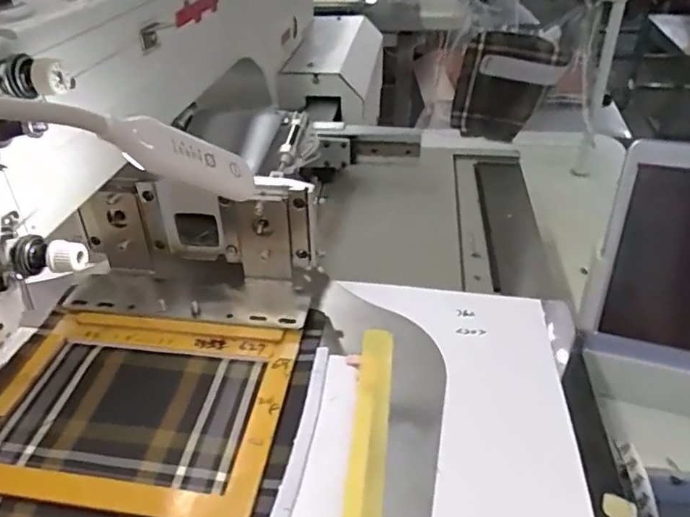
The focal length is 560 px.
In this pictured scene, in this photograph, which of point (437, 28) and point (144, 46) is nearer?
point (144, 46)

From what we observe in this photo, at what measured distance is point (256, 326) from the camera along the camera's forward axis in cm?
46.4

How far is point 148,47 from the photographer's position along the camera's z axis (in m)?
0.45

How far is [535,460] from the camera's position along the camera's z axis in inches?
16.16

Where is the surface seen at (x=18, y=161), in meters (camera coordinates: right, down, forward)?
(-0.186, -0.055, 0.307)

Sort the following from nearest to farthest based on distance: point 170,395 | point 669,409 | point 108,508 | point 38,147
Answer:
point 38,147, point 108,508, point 170,395, point 669,409

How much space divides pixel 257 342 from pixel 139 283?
14.1 cm

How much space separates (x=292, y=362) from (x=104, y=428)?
145 millimetres

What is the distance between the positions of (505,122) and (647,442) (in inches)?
21.61

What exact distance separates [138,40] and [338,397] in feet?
1.06

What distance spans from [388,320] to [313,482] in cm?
17.0

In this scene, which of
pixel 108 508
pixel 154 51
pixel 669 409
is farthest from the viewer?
pixel 669 409

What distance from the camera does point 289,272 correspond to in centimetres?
49.9

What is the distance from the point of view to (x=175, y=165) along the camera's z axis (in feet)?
0.91

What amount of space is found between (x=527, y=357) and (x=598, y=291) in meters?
0.15

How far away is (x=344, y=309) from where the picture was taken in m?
0.51

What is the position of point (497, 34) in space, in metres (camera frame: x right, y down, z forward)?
(0.226, -0.335, 0.850)

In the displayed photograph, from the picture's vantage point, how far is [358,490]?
35.2 centimetres

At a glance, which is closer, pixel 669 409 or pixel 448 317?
pixel 448 317

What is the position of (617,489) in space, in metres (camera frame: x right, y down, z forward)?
(0.168, 0.143, 0.359)

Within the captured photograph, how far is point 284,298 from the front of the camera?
51.0 cm

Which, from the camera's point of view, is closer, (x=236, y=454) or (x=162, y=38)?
(x=236, y=454)

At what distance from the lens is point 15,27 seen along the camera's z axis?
0.33m
